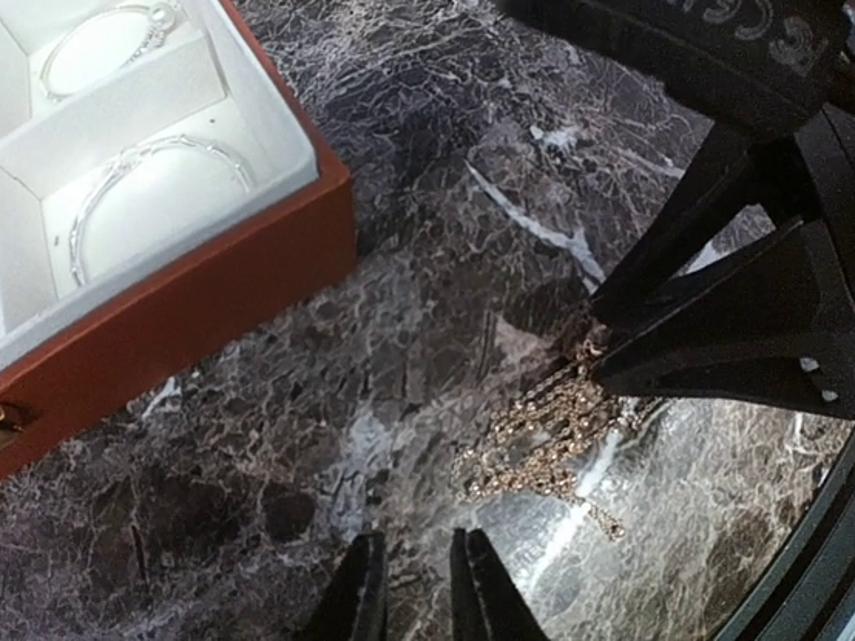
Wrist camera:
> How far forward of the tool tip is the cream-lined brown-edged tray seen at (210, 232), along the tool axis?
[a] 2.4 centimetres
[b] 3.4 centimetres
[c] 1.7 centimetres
[b]
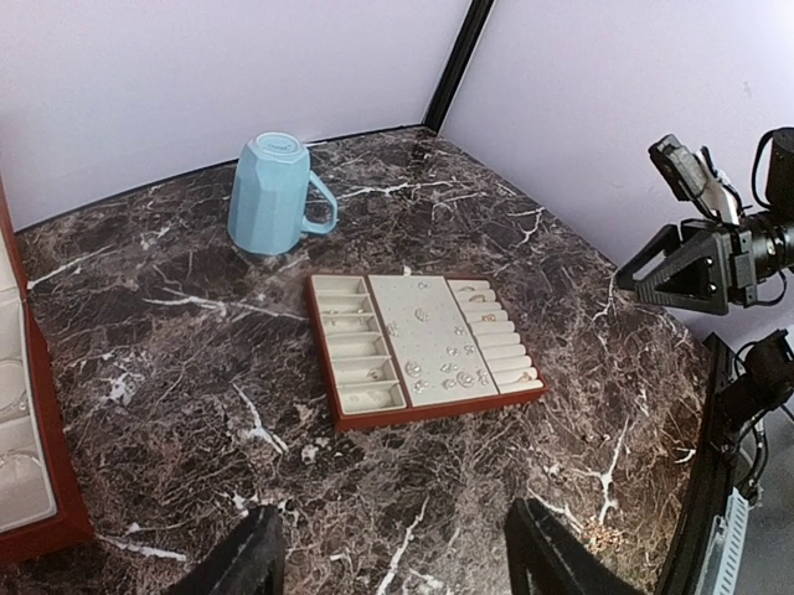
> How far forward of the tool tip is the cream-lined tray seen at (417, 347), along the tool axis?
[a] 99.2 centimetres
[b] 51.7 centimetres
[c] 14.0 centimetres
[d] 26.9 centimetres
[d]
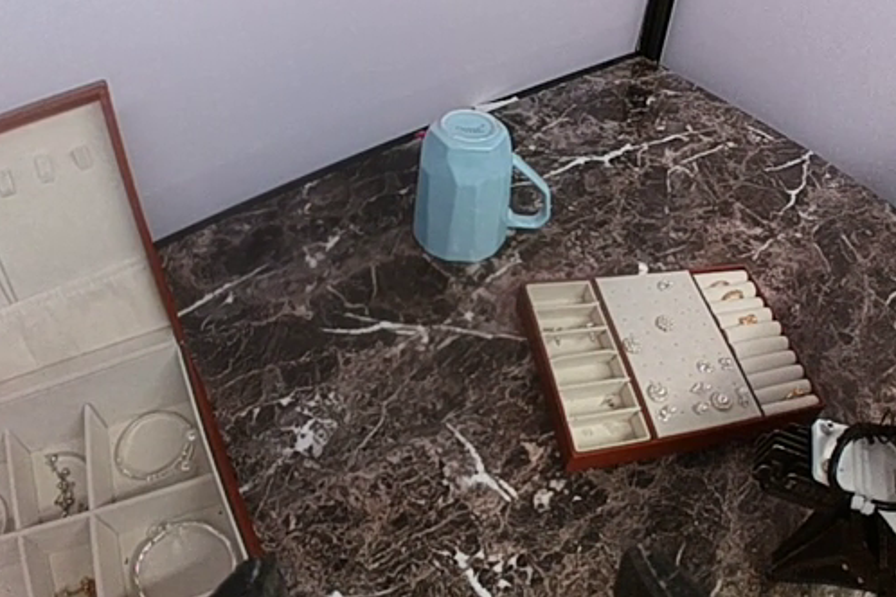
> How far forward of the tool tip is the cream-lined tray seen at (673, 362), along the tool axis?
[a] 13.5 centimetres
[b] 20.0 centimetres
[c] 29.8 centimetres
[c]
